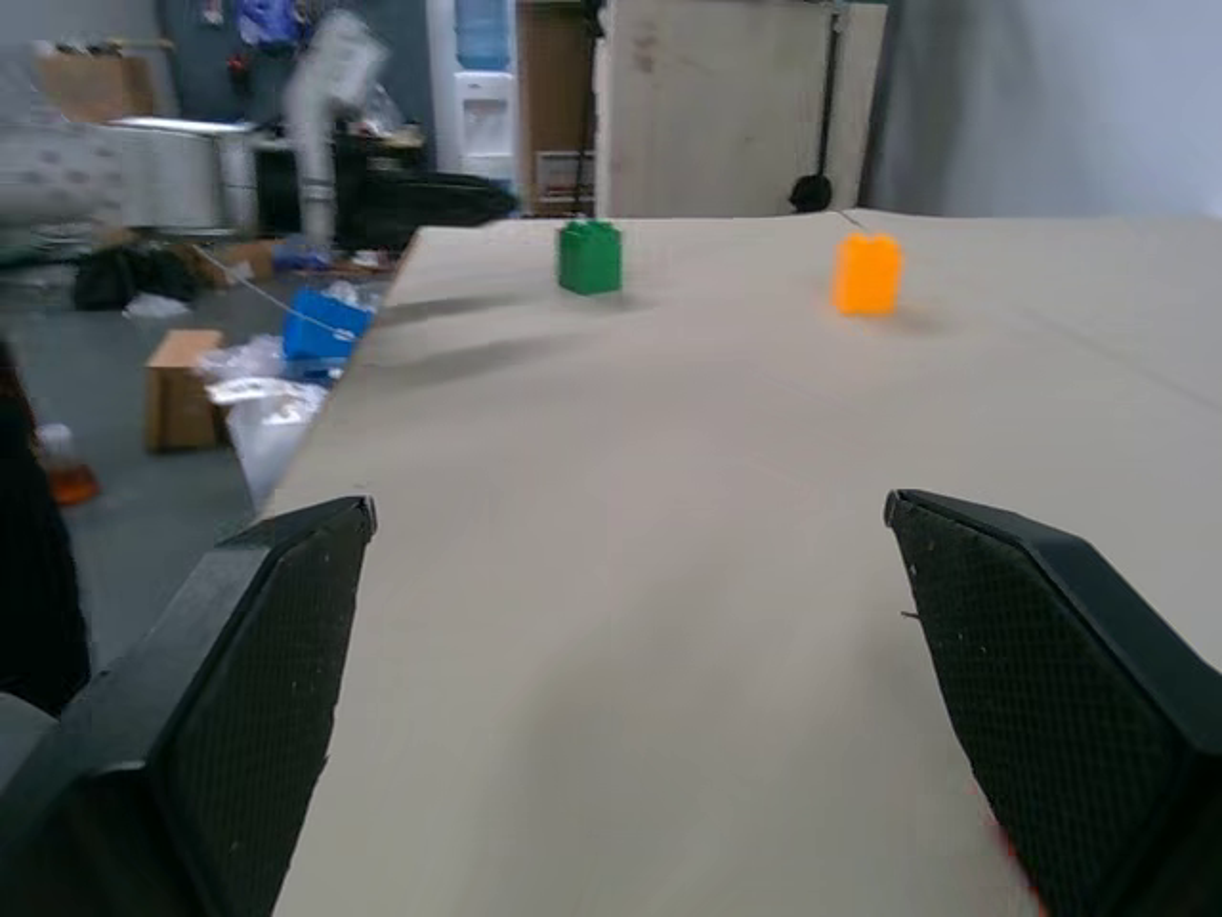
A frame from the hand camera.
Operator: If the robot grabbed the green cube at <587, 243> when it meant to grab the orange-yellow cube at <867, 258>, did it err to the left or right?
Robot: left
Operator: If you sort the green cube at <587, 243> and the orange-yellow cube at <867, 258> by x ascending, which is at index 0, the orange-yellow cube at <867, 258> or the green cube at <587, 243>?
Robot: the green cube
